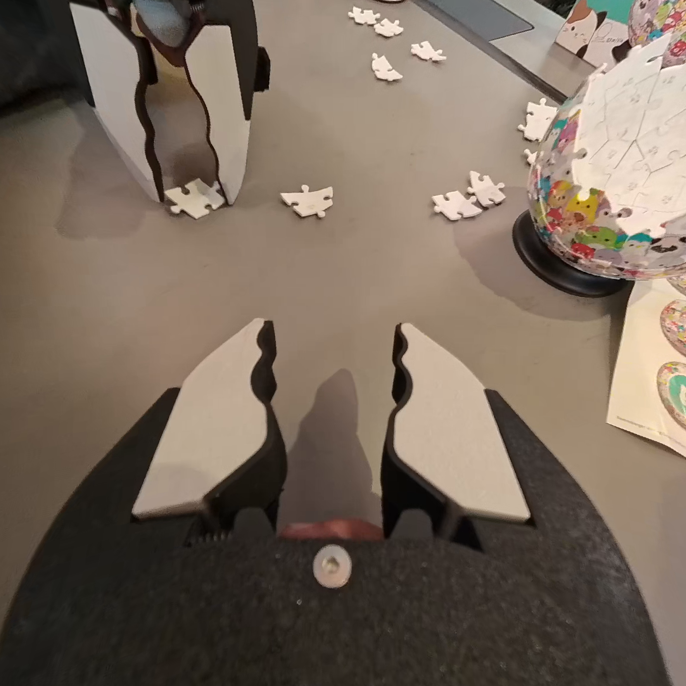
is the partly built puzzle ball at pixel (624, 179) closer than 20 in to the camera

Yes

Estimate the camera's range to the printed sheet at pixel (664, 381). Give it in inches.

7.9 in

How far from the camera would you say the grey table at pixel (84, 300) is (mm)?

185 mm

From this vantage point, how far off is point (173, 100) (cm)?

27.8 cm

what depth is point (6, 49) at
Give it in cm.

22.4 cm

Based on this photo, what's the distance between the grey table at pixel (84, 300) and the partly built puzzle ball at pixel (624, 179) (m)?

0.382 m

